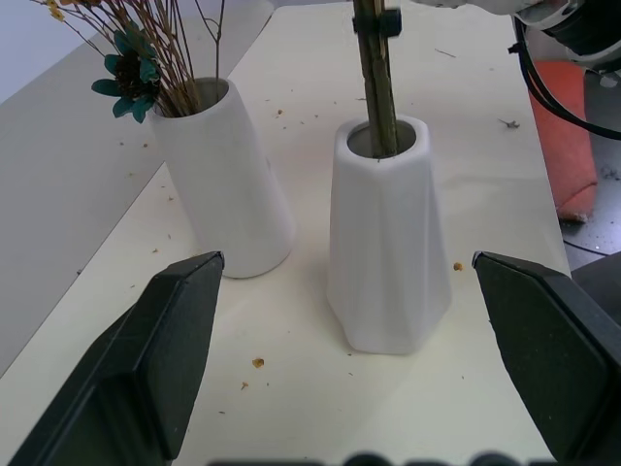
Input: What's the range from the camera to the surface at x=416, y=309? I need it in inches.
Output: 7.8 in.
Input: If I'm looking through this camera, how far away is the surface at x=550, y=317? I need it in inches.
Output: 2.8 in.
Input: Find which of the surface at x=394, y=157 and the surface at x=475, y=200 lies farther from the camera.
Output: The surface at x=475, y=200.
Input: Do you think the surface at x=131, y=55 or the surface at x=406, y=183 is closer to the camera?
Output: The surface at x=406, y=183.
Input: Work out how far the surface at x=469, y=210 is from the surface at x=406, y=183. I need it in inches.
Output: 7.2 in.
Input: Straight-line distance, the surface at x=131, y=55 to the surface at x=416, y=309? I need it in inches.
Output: 7.4 in.
